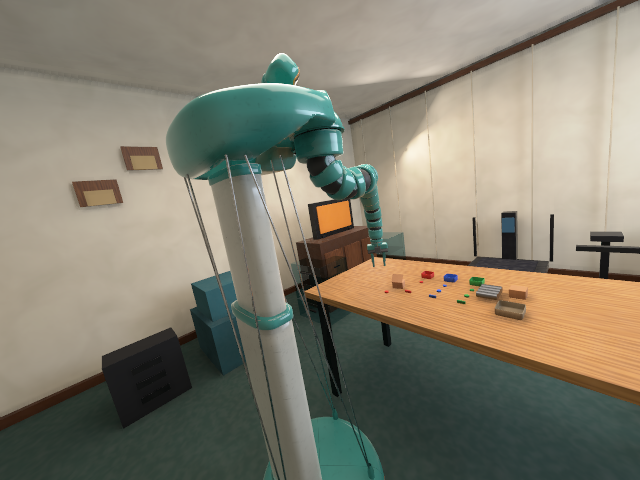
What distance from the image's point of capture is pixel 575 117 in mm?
2494

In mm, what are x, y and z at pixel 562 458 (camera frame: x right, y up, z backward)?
(1132, -1020, -1112)

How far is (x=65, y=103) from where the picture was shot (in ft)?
6.70

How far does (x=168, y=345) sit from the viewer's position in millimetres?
1833

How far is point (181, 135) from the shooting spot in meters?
0.60

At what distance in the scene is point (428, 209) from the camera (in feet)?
12.53

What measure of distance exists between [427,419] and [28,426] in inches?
114.87

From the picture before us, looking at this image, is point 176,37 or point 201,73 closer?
point 176,37

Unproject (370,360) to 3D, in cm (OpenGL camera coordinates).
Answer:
(41.2, -98.4, -194.5)

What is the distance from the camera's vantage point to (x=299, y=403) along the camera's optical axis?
2.610ft

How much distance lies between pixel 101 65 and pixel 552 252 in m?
4.80

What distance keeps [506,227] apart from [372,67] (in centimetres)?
248.3

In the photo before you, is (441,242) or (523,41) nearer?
(523,41)

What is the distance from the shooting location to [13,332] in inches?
74.24

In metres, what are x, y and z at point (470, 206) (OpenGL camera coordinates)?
(2.137, 0.476, -3.382)

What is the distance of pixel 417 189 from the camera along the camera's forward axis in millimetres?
3872

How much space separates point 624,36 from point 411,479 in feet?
12.93

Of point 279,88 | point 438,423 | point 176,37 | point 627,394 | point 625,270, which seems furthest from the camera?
point 625,270

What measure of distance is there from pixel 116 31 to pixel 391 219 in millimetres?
3972

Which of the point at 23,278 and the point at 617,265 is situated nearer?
the point at 23,278

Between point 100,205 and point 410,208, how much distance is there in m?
4.01

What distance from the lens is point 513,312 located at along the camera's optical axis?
926mm

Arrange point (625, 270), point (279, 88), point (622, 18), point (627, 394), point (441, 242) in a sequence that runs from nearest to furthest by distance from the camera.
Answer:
point (279, 88) → point (627, 394) → point (622, 18) → point (625, 270) → point (441, 242)
